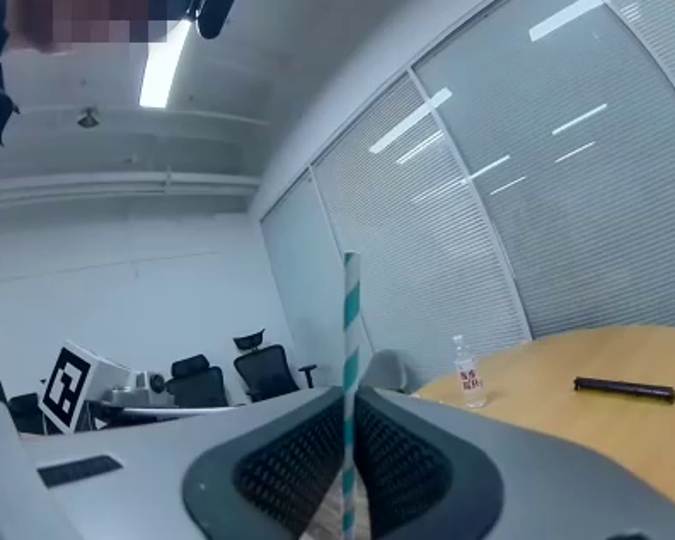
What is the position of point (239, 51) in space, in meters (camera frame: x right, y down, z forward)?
(-0.971, -2.056, 1.935)

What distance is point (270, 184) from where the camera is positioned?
2643mm

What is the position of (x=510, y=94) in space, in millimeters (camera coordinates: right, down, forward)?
(837, -867, 948)

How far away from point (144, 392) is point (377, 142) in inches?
69.39

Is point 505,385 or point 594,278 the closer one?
point 505,385

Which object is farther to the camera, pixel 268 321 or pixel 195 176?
pixel 268 321

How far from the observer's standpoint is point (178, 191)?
232.3 centimetres

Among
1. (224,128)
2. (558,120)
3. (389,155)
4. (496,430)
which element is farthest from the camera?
(224,128)

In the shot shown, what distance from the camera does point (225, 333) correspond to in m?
2.533

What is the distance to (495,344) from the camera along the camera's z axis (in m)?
1.226

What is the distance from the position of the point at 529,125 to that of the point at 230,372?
3026 millimetres

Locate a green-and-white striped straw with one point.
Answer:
(350,341)

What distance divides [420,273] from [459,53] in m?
1.320

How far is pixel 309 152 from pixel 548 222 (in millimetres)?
1860

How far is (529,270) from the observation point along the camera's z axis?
1.056 meters

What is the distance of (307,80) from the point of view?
1.996 meters

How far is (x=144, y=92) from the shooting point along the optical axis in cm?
131.4

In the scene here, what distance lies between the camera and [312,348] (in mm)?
2524
